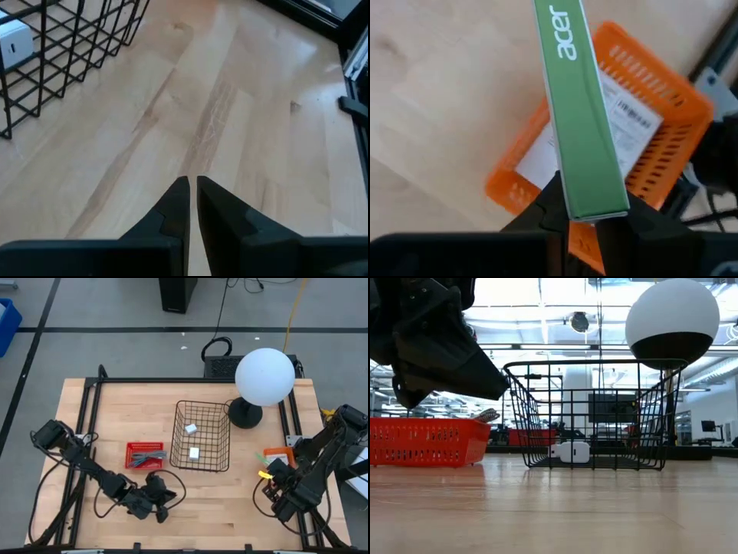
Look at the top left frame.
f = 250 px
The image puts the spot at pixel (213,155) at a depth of 21.2 centimetres.
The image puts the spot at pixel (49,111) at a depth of 17.9 centimetres.
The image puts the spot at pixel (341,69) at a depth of 42.1 centimetres.
